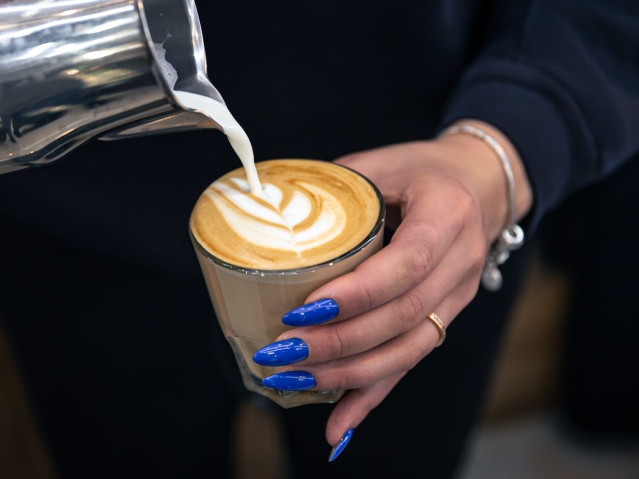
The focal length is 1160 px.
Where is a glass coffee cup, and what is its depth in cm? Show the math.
Pixel: (271, 300)
Edge pixels: (233, 351), (376, 189)
Size in pixels = sqrt((376 - 233)^2 + (351 - 189)^2) = 216 px
Real size: about 8.5 cm
Distance = focal length * real size / size in pixels = 1160 * 8.5 / 216 = 45.6 cm
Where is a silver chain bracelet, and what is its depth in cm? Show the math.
Pixel: (511, 225)
Edge pixels: (486, 132), (499, 287)
Size in pixels = sqrt((499 - 486)^2 + (287 - 132)^2) = 156 px
Real size: about 7.2 cm
Distance = focal length * real size / size in pixels = 1160 * 7.2 / 156 = 53.5 cm
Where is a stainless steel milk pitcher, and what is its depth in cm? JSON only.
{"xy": [38, 53], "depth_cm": 40.2}
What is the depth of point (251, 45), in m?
0.55
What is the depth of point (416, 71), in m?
0.58
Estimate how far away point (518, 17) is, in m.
0.57
